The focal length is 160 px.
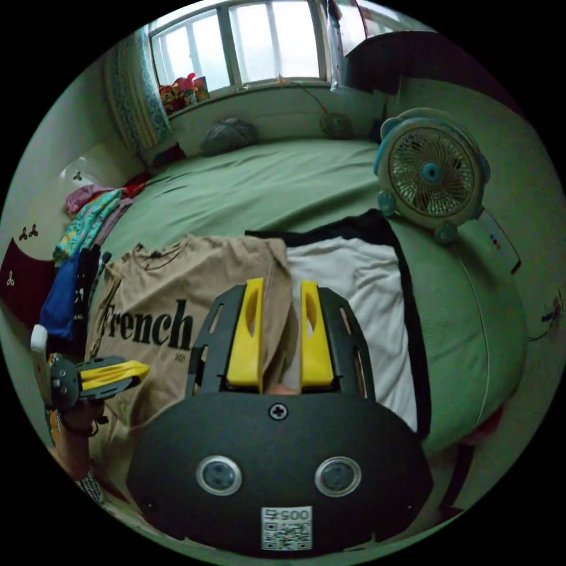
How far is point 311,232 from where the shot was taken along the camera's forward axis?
0.33 m

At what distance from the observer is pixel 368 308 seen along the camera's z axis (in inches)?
9.40

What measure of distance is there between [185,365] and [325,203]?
47.5cm

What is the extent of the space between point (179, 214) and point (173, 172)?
0.83 meters

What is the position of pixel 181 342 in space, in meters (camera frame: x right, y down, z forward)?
(-0.198, 0.106, 0.269)

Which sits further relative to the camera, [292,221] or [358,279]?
[292,221]

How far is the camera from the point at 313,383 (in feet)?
0.20

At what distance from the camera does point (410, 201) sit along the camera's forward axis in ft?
1.09

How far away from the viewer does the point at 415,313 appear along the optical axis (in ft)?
0.77

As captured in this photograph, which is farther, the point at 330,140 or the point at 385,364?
the point at 330,140

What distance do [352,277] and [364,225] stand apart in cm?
13.6

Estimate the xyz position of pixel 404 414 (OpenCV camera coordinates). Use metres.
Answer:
(0.180, 0.192, 0.162)

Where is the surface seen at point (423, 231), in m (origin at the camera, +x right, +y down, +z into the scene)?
(0.382, -0.152, 0.343)

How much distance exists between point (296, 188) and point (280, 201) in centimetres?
9.4

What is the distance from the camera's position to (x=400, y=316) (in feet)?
0.75

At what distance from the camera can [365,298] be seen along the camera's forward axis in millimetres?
245

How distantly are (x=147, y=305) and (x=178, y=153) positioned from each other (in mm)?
1568

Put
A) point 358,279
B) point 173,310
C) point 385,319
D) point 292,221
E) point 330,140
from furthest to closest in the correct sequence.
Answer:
point 330,140
point 292,221
point 173,310
point 358,279
point 385,319

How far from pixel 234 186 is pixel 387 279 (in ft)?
2.00

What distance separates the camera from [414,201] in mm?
323

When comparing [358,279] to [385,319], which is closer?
[385,319]

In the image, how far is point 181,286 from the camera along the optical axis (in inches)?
12.57

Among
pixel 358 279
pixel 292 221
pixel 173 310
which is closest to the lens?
pixel 358 279
